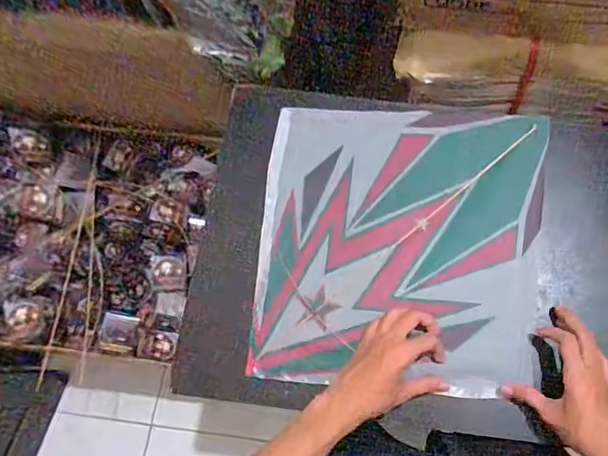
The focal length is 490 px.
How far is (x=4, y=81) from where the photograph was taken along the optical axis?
98.2cm

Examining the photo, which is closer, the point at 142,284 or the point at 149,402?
the point at 142,284

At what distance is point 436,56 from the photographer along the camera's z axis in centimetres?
73.5

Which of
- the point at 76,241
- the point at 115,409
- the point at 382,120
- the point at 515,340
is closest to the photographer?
the point at 515,340

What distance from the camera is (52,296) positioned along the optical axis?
956 mm

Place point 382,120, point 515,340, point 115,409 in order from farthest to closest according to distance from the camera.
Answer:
point 115,409, point 382,120, point 515,340

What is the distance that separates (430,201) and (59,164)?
709mm

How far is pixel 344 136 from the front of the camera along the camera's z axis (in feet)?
2.104

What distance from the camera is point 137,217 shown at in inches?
38.82

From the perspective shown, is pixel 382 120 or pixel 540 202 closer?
pixel 540 202

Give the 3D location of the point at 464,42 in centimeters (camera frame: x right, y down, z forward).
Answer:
(23.7, -27.3, 71.0)

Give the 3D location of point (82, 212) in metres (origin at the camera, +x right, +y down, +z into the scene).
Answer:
(-0.377, -0.024, 0.981)

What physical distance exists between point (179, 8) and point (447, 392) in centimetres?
58.2

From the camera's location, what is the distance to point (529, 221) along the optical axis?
1.860ft

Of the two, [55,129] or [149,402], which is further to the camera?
[149,402]

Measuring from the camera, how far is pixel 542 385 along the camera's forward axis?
51.4 cm

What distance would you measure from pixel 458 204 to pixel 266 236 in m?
0.238

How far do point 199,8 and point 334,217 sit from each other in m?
0.322

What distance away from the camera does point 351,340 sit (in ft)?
1.874

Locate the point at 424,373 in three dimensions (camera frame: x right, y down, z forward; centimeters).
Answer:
(13.7, 16.6, 53.6)

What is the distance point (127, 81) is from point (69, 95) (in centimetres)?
10.8

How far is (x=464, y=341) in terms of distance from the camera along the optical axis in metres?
0.544

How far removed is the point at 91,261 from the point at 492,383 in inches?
28.78
